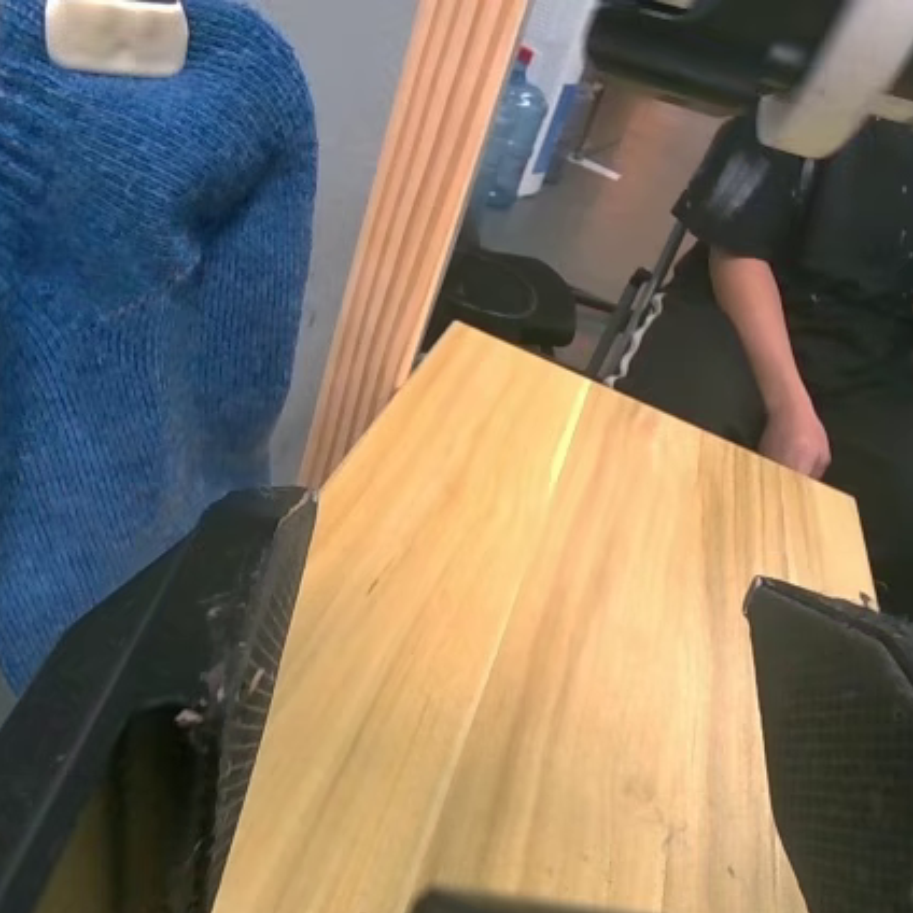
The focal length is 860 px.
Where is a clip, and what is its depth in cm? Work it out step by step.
Pixel: (115, 37)
Endpoints: (46, 38), (188, 38)
Span in pixels = 188 - 46 = 142 px
True span ≈ 1.4 cm
Depth = focal length * true span / span in pixels = 860 * 1.4 / 142 = 8.5 cm
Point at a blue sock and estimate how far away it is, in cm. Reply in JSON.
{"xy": [100, 306], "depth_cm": 10.1}
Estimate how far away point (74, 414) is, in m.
0.10
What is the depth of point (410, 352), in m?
0.41
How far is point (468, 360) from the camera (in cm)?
49.4
